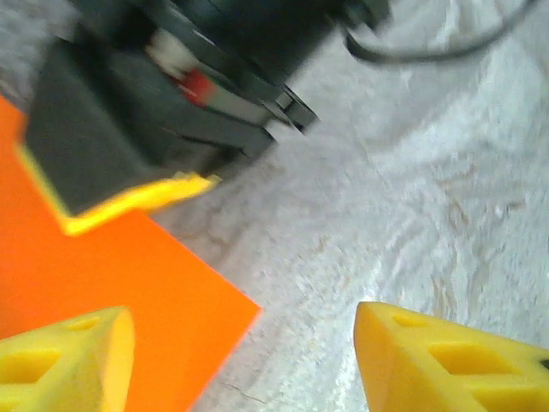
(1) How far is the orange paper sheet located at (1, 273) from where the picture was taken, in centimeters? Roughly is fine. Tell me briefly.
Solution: Close to 16 cm.
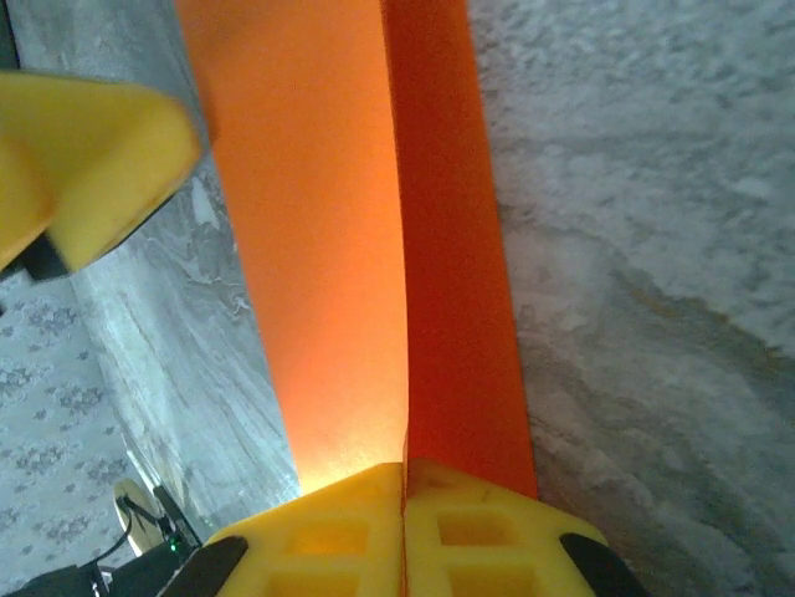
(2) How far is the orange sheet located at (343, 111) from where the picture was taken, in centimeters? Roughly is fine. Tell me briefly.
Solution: Close to 9 cm.
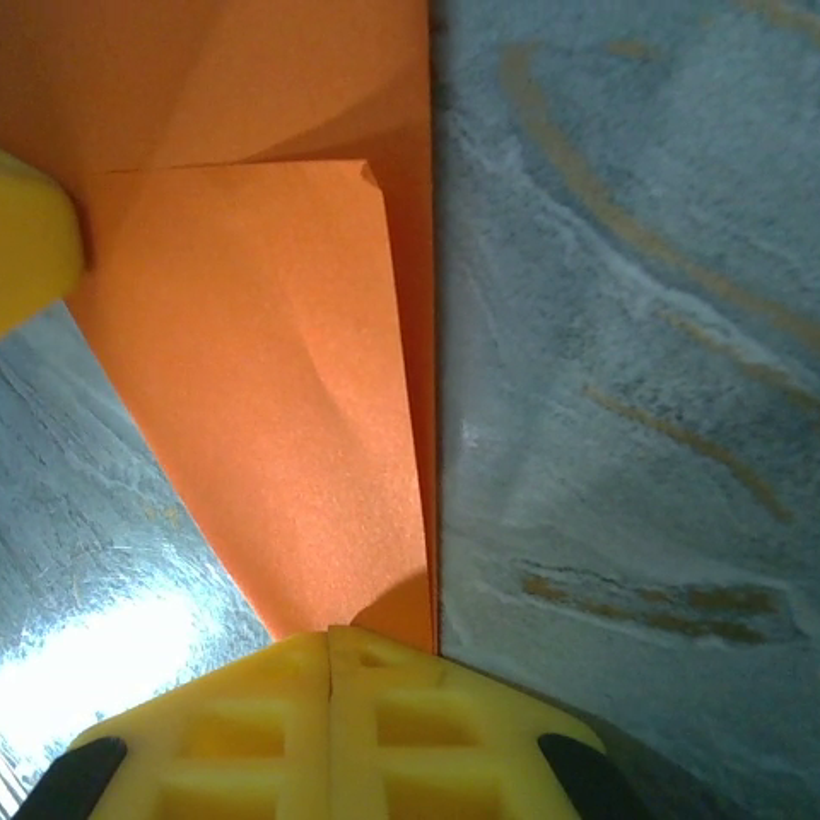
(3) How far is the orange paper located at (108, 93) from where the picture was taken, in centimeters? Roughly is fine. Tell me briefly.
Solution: Close to 9 cm.
